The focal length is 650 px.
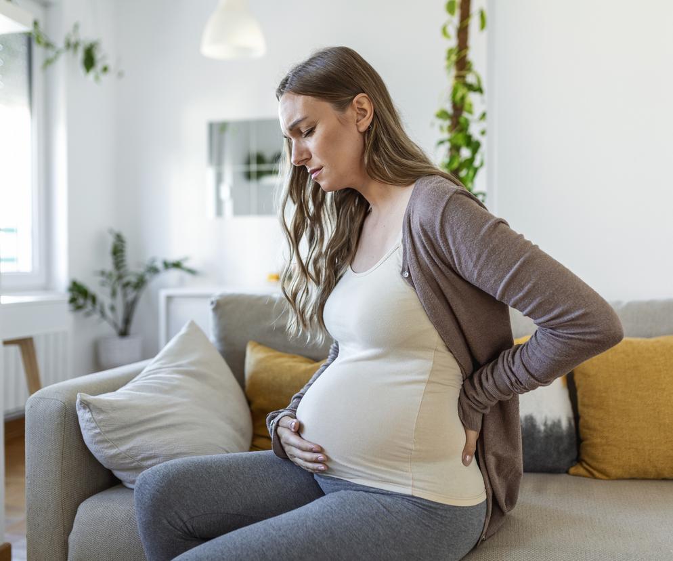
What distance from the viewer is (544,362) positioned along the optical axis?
1.03 m

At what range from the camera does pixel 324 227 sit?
1434mm

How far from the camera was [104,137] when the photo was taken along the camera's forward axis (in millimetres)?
4582

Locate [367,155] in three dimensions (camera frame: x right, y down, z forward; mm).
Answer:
(60, -236, 1234)

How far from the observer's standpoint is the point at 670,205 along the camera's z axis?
1.96 metres

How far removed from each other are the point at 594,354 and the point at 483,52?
3.44m

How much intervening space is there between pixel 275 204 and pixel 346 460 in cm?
65

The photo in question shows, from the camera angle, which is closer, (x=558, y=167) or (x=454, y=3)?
(x=558, y=167)

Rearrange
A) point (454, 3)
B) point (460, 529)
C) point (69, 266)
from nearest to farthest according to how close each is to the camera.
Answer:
point (460, 529)
point (454, 3)
point (69, 266)

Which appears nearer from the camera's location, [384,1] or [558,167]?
[558,167]

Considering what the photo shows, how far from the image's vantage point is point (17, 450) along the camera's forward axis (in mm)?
3322

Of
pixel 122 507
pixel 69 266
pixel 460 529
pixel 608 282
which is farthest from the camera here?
pixel 69 266

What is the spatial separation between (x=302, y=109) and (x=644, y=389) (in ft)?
3.43

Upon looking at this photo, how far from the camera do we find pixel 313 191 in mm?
1433

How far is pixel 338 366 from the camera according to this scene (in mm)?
1189

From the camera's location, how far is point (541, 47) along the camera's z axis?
6.83 ft

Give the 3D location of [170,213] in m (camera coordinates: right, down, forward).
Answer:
(-1.19, -0.48, 4.67)

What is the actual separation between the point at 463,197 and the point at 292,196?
49 cm

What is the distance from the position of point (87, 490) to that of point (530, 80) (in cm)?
175

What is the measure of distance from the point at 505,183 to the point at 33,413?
1.54 m

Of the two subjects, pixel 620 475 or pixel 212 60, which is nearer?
pixel 620 475

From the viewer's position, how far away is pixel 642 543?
1.21 metres

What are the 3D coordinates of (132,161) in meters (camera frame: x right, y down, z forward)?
(-1.48, -0.86, 4.72)
